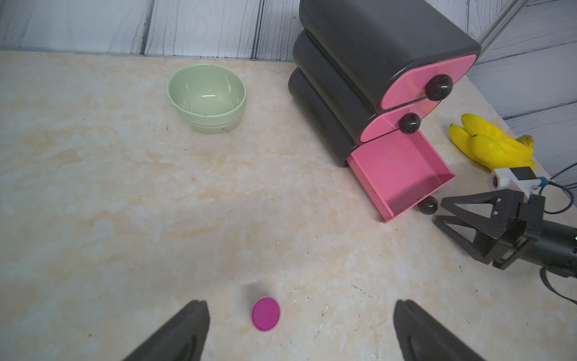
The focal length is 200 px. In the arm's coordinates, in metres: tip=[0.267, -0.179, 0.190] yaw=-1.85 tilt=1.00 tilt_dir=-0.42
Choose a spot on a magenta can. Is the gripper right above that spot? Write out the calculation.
Magenta can: at (265, 314)
Going straight down, the gripper lands at: (266, 309)
Offset right in the picture ≈ -0.001 m
Offset up in the picture ≈ -0.004 m
Picture right, in the arm's axes = (cos(yaw), sin(yaw)) = (cos(-1.85), sin(-1.85)) = (-0.276, -0.961)
Picture up, in the arm's axes = (-sin(yaw), cos(yaw)) = (0.961, -0.276)
Move = offset right * picture right + offset up * picture up = -0.001 * (-0.276, -0.961) + (-0.004) * (0.961, -0.276) = (-0.004, 0.002) m
Goal = tip + move = (0.267, -0.179) + (-0.004, 0.002) = (0.263, -0.177) m
Distance to move = sqrt((-0.004)^2 + 0.002^2) = 0.004 m
Lined up (within 0.02 m)? 0.004 < 0.02, so yes
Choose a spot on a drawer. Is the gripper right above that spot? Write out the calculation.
Drawer: at (359, 63)
Going straight down, the gripper lands at: (266, 309)
Offset right in the picture ≈ 0.086 m
Offset up in the picture ≈ 0.244 m
Picture right, in the arm's axes = (cos(yaw), sin(yaw)) = (cos(-1.85), sin(-1.85)) = (-0.276, -0.961)
Picture up, in the arm's axes = (-sin(yaw), cos(yaw)) = (0.961, -0.276)
Move = offset right * picture right + offset up * picture up = 0.086 * (-0.276, -0.961) + 0.244 * (0.961, -0.276) = (0.211, -0.150) m
Goal = tip + move = (0.267, -0.179) + (0.211, -0.150) = (0.478, -0.329) m
Distance to move = sqrt(0.211^2 + (-0.150)^2) = 0.259 m
Lined up (within 0.02 m)? 0.259 >= 0.02, so no
